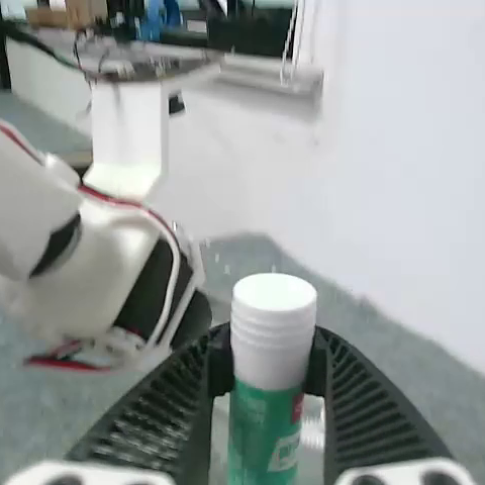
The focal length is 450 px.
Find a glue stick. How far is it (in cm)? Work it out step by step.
Position in the image: (267, 389)
Edges: (235, 378), (305, 380)
Apparent size = √((305 − 235)² + (380 − 378)²) = 70 px
Physical size ≈ 1.8 cm
Depth = focal length × physical size ÷ apparent size = 450 × 1.8 ÷ 70 = 11.6 cm
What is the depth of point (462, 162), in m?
0.490
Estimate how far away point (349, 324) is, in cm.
55.0
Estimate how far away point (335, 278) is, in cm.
64.8
